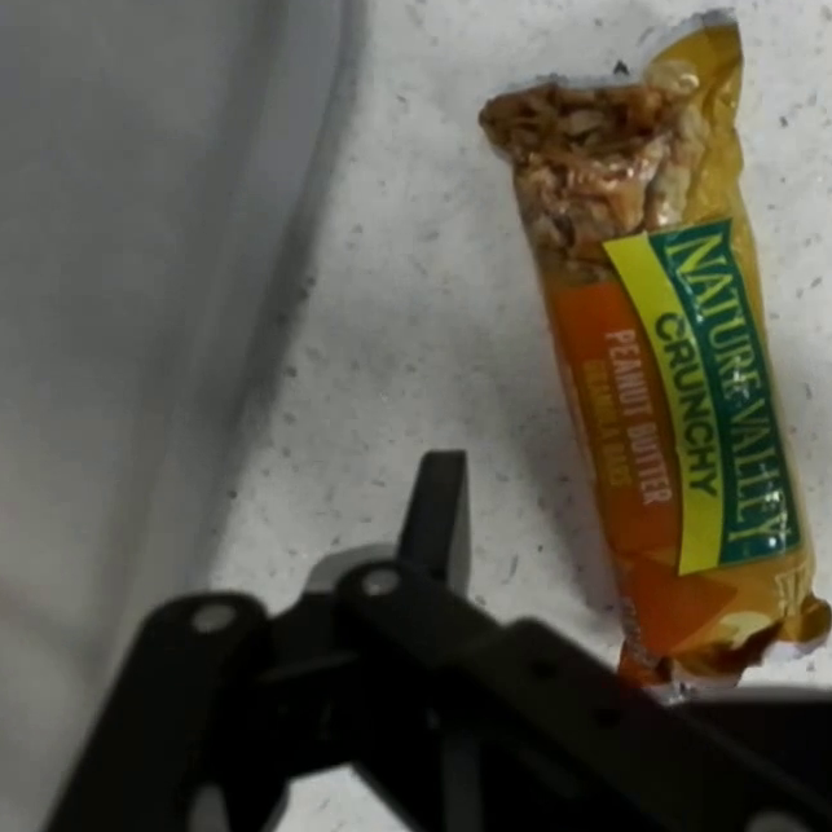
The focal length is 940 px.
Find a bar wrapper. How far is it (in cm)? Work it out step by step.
Pixel: (620, 150)
Edge pixels: (611, 84), (757, 661)
Span in pixels = sqrt((757 - 611)**2 + (661 - 84)**2) = 595 px
Actual span ~ 11.5 cm
Distance = focal length * actual span / span in pixels = 940 * 11.5 / 595 = 18.2 cm
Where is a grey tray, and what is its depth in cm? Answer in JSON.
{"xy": [22, 95], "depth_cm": 19.1}
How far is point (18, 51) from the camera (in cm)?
18.9
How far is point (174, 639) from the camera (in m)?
0.10
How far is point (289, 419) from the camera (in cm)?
20.6
